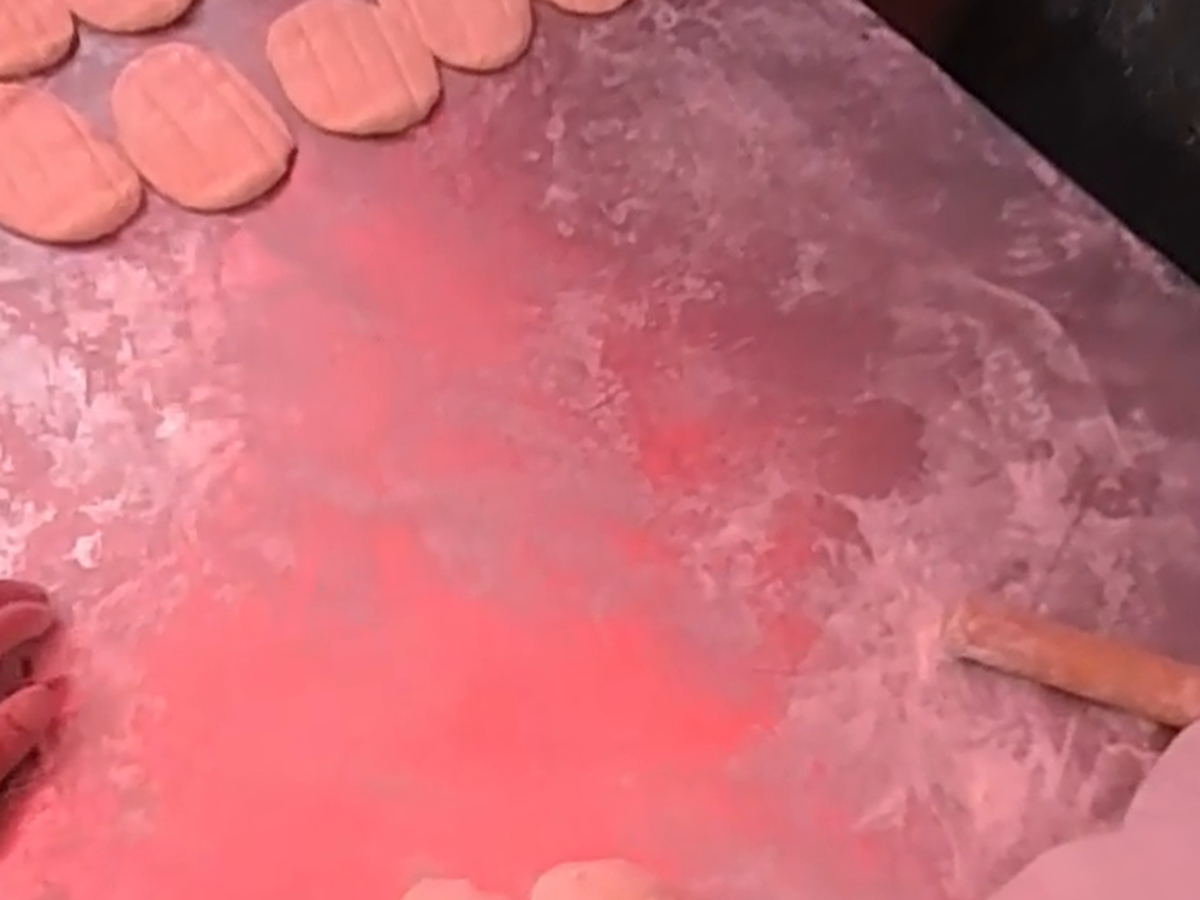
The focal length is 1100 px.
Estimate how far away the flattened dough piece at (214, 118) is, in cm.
64.3
